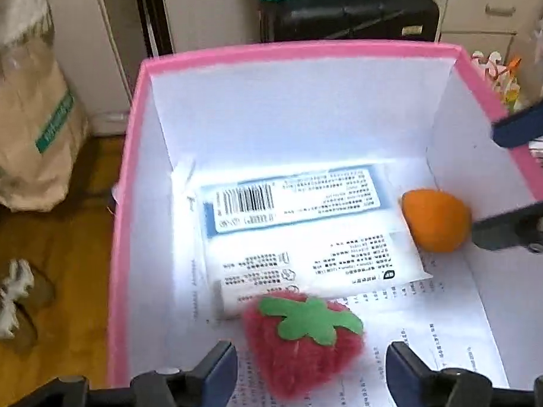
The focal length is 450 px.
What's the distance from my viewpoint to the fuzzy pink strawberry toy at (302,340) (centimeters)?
roughly 22.8 centimeters
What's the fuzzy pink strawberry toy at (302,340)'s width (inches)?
roughly 2.3 inches
